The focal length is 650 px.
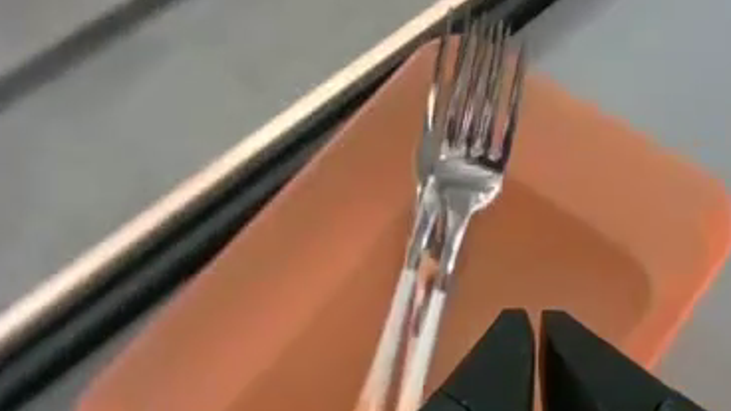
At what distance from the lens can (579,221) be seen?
25.7 centimetres

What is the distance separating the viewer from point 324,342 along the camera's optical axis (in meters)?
0.254

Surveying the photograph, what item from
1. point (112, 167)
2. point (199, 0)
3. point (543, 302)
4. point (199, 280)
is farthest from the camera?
point (199, 0)

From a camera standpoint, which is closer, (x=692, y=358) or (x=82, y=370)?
(x=692, y=358)

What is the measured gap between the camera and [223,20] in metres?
1.472

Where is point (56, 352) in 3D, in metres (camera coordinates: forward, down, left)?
(0.272, 0.058, 0.118)

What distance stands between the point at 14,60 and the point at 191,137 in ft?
1.562

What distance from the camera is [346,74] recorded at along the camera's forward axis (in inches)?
12.02

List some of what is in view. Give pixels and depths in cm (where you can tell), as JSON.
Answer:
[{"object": "metal fork", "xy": [453, 159]}, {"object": "orange bin", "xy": [632, 239], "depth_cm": 24.9}]

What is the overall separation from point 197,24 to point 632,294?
1389mm

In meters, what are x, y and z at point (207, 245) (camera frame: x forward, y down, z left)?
(0.278, 0.017, 0.063)

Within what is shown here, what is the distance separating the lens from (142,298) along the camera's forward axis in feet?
0.907

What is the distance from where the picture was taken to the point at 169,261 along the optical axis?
10.93 inches

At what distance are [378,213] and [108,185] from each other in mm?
1193

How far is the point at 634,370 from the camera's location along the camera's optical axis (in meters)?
0.075

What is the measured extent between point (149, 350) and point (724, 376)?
20.1cm

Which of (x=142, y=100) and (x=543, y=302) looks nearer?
(x=543, y=302)

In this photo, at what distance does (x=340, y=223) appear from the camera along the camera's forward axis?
10.11 inches
